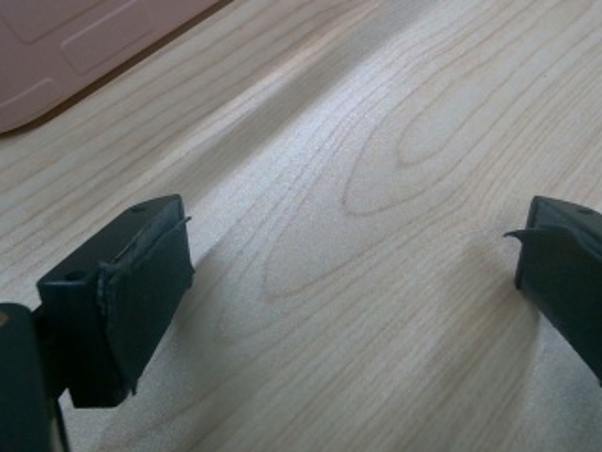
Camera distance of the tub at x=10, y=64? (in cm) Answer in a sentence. Its depth is about 12.6 cm.
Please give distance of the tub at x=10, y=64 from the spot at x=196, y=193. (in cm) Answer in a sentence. They're about 6.6 cm apart.
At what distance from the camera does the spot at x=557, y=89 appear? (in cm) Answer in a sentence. I'd say 13.8 cm.
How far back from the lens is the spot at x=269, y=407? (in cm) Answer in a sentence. The camera is 10.2 cm from the spot at x=269, y=407.
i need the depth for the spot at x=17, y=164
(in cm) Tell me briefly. Estimated at 13.3 cm.
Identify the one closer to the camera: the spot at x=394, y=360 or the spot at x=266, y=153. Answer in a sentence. The spot at x=394, y=360 is nearer.
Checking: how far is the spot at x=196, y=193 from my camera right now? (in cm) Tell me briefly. Estimated at 12.7 cm.
